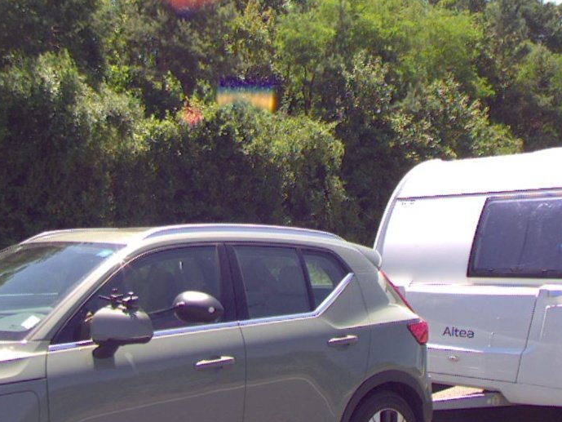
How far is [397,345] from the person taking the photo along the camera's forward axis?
4740mm

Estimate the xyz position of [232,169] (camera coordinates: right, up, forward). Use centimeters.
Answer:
(-149, 118, 2407)

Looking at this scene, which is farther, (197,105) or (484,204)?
(197,105)

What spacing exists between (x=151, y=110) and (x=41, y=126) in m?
5.71

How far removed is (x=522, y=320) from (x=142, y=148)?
50.8 ft

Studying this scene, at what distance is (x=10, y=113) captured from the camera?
19090mm

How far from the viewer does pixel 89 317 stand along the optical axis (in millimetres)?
3674

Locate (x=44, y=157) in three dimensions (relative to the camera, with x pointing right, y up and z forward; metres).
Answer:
(-5.79, 1.25, 19.36)

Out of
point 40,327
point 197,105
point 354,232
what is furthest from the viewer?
point 197,105

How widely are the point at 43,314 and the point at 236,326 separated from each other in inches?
37.4

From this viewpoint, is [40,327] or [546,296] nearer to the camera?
[40,327]

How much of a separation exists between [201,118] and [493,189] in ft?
51.2

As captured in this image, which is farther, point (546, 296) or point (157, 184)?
point (157, 184)

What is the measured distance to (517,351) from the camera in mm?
6866

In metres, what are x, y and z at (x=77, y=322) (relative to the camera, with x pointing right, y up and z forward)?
(-0.94, -0.49, 3.64)

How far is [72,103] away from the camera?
733 inches

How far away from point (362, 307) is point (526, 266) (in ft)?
13.5

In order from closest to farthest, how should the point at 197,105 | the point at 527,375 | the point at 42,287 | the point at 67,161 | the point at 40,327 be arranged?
the point at 40,327 < the point at 42,287 < the point at 527,375 < the point at 67,161 < the point at 197,105

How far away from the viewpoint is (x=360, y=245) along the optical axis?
5.02m

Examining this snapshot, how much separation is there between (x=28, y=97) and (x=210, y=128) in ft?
21.4

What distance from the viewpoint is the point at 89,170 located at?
21.1 metres

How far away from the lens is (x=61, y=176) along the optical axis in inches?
792

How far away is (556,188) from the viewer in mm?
7368
